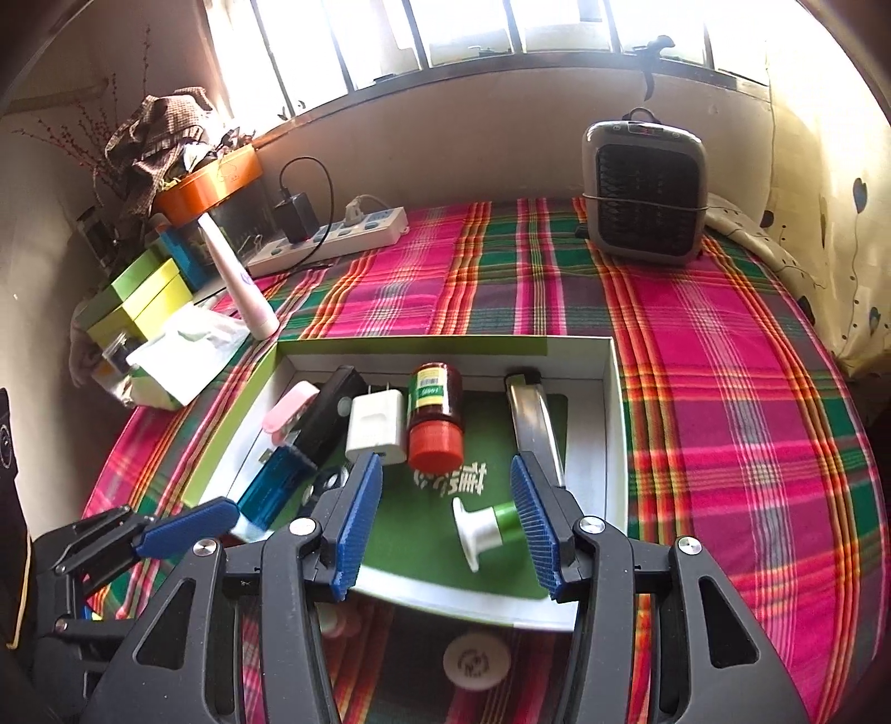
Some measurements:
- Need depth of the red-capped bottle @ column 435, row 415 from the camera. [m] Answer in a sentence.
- The z-distance from the camera to the red-capped bottle @ column 435, row 415 is 0.173 m.
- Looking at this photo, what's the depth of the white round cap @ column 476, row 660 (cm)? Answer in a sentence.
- The depth of the white round cap @ column 476, row 660 is 10.0 cm.
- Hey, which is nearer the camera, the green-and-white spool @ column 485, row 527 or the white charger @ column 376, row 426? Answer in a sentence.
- Comparing the green-and-white spool @ column 485, row 527 and the white charger @ column 376, row 426, the smaller distance from the camera belongs to the green-and-white spool.
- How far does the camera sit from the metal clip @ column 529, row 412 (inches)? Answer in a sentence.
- Along the camera's viewing axis, the metal clip @ column 529, row 412 is 7.2 in out.
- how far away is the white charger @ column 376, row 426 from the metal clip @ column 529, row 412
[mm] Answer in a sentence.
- Going straight from the metal clip @ column 529, row 412 to the white charger @ column 376, row 426 covers 85 mm.
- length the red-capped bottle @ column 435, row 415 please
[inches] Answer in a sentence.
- Taking its longest dimension, the red-capped bottle @ column 435, row 415 measures about 2.5 in.
